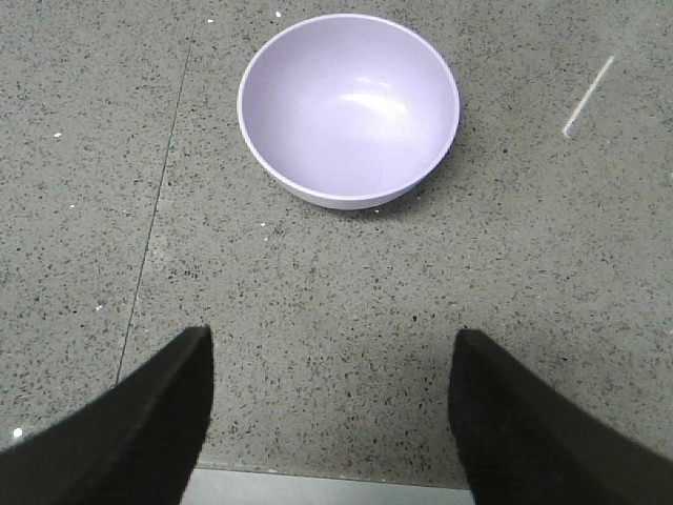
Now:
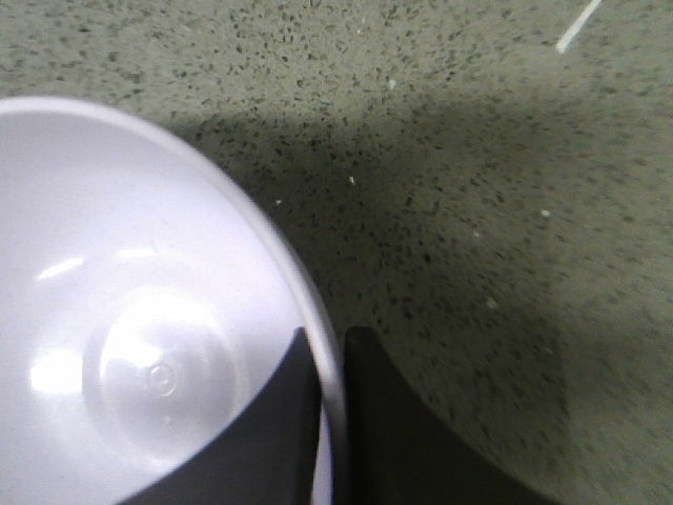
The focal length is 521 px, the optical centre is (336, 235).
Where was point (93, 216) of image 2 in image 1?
[339, 74]
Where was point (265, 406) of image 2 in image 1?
on the gripper
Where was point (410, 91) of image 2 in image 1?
[470, 61]
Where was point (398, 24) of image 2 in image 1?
[465, 35]
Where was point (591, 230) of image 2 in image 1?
[554, 125]
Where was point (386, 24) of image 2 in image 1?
[460, 34]
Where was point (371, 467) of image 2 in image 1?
on the gripper
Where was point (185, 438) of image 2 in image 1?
[363, 170]
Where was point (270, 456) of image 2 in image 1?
on the gripper
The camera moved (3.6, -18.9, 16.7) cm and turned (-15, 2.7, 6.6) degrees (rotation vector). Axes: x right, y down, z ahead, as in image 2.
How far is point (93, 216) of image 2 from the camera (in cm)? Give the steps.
In image 1: (339, 74)
Lens distortion: small
Corrected for the turn = (339, 74) rotated by (15, -2.7, -6.6) degrees = (284, -91)
Parallax in y = -91 - 216 = -307 px
Pixels from centre = -91 - 235 = -326 px
Depth = (focal length * move down - pixels from centre * move ahead) / parallax = (521 * (-18.9) - (-326) * 16.7) / (-307) = (-9846.9 - (-5444.2)) / (-307) = -4402.7 / (-307) = 14.3 cm
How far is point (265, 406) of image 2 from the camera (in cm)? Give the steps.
In image 1: it moves with the camera, so can't triangulate
Estimated depth: about 8.3 cm
